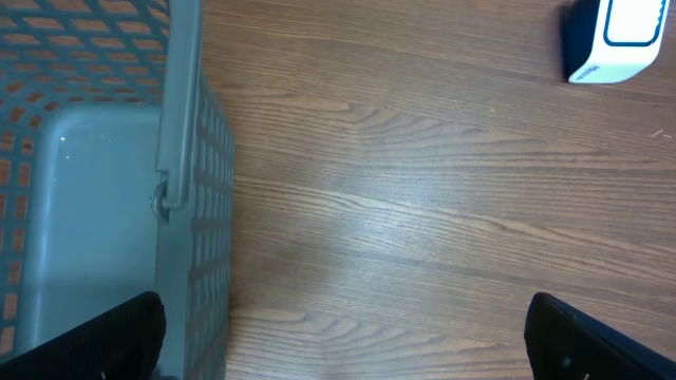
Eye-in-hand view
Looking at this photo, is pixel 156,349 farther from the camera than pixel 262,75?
No.
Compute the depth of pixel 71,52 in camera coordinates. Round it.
Approximately 0.32 m.
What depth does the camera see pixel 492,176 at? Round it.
Approximately 0.47 m.
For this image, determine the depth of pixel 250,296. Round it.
Approximately 0.44 m.
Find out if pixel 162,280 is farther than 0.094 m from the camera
Yes.
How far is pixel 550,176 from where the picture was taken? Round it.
Approximately 0.48 m.
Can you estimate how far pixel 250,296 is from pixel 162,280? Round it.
Approximately 0.28 m.
